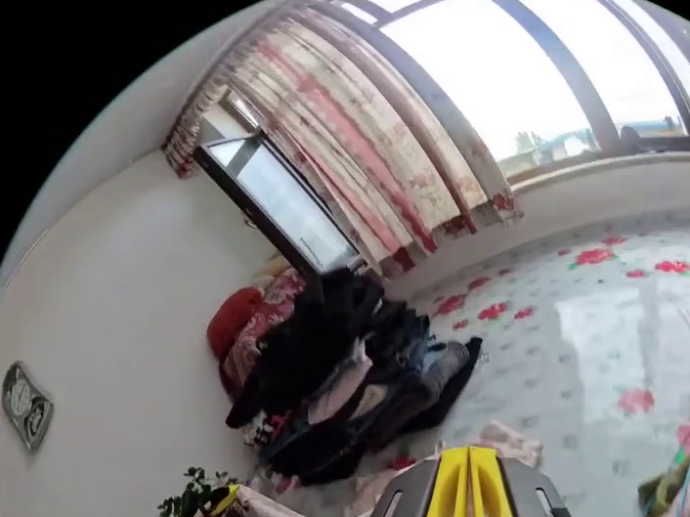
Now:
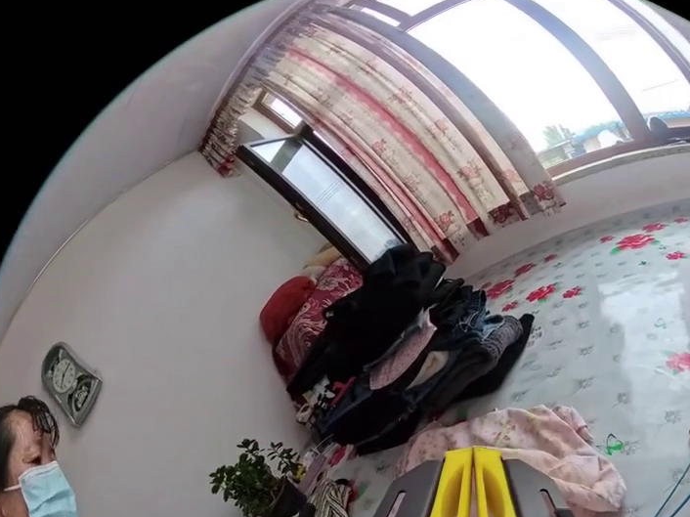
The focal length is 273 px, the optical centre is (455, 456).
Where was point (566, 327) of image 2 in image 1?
[515, 354]
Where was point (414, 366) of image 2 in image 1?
[352, 400]
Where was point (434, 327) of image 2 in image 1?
[369, 362]
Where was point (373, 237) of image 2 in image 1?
[327, 245]
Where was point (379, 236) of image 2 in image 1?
[333, 244]
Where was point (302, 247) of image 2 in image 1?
[253, 255]
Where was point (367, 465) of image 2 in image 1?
[313, 497]
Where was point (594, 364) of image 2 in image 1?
[541, 399]
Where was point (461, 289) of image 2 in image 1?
[403, 314]
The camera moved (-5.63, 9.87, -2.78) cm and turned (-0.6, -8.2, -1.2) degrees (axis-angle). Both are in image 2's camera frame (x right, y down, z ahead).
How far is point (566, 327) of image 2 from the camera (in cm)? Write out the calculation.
In image 1: (515, 354)
Lens distortion: too large to triangulate
Depth by eye ≈ 79.1 cm
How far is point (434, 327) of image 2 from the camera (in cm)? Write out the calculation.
In image 1: (369, 362)
Lens distortion: too large to triangulate
Depth by eye ≈ 65.8 cm
